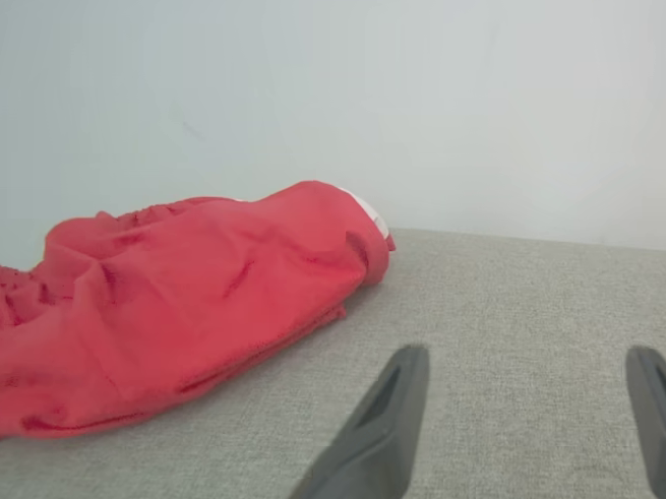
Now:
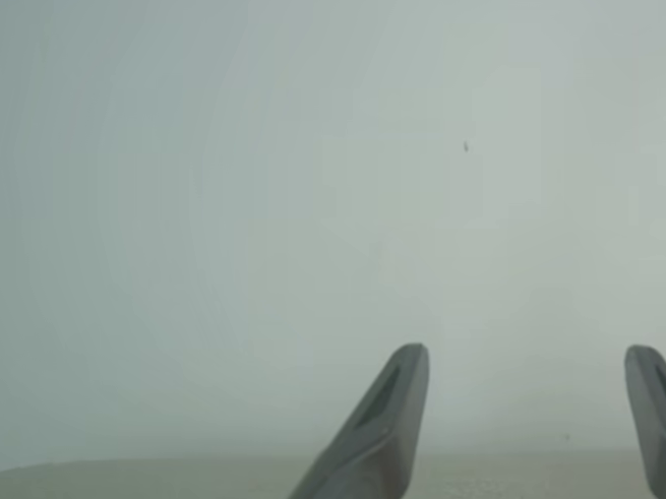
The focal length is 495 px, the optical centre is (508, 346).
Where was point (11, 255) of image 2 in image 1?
[155, 30]
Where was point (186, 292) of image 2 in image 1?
[312, 73]
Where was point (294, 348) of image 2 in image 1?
[411, 140]
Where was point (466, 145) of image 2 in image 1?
out of view
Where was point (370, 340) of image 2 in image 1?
[485, 136]
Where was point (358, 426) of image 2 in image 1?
on the gripper
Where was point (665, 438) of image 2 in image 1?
on the gripper
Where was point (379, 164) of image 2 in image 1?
out of view
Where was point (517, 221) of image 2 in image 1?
[650, 0]
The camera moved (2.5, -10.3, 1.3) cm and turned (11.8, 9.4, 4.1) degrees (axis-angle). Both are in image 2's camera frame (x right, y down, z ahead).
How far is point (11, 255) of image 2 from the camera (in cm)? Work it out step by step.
Match in image 1: (155, 30)
Lens distortion: too large to triangulate
Depth by eye ≈ 43.7 cm
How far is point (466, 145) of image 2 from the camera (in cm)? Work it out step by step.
Match in image 1: out of view, so can't triangulate
Depth by eye ≈ 48.6 cm
